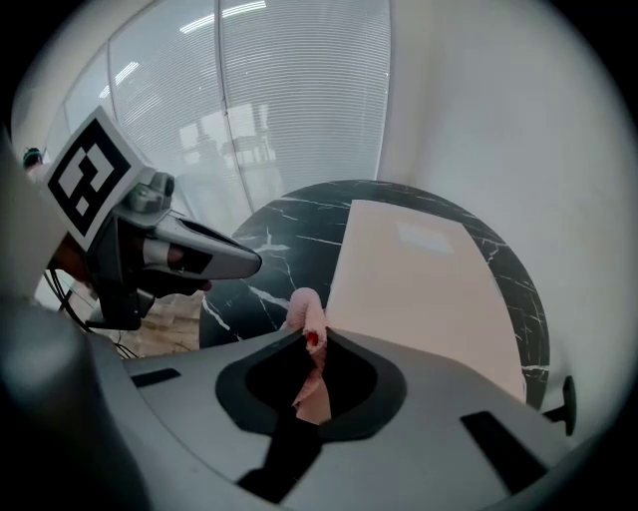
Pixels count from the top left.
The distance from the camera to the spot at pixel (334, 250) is 10.9 in.
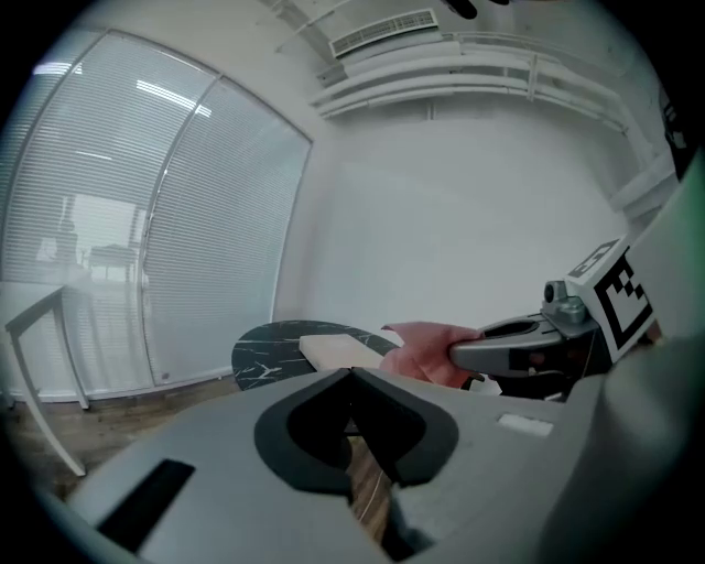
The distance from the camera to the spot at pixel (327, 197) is 64.7 in.
